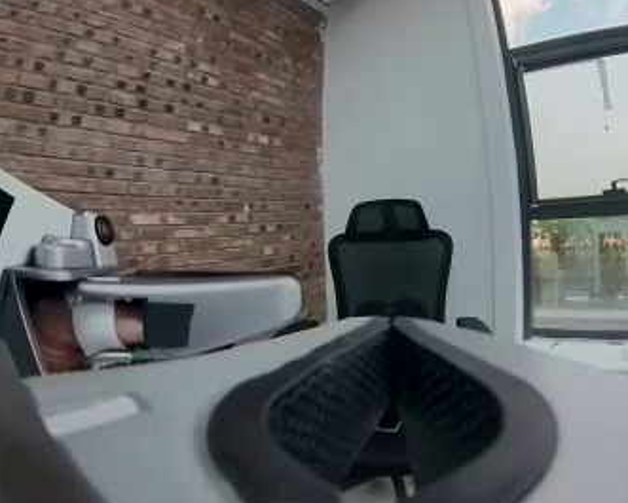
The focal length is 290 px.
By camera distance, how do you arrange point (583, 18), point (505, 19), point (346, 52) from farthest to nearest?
point (346, 52) > point (505, 19) > point (583, 18)

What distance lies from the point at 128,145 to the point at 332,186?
107.3cm

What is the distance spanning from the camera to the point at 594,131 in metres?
0.818

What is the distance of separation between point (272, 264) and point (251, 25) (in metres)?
1.299

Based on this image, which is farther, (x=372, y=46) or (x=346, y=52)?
(x=346, y=52)

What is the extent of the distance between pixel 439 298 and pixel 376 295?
248 mm

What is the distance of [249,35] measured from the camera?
1275mm

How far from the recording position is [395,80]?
1.269 metres

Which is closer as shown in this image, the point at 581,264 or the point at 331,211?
the point at 581,264

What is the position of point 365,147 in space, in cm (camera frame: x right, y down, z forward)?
(26.7, -56.7, 147.0)

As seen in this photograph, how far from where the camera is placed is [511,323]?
3.412ft

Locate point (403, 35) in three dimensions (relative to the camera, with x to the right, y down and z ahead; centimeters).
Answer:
(43.0, -115.4, 118.6)

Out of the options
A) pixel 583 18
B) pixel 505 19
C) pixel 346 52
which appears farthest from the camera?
pixel 346 52

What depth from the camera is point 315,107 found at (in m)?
1.643

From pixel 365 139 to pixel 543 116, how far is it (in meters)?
0.970

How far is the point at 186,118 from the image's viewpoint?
1.176m

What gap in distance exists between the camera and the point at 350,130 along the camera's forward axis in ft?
5.035

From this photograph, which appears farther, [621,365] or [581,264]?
[581,264]

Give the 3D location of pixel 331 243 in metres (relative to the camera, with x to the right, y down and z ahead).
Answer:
(0.071, -0.031, 1.238)

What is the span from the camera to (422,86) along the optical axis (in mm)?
1163

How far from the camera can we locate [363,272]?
117.6 centimetres

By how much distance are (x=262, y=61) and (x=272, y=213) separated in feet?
2.730

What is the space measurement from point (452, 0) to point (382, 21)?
450 millimetres
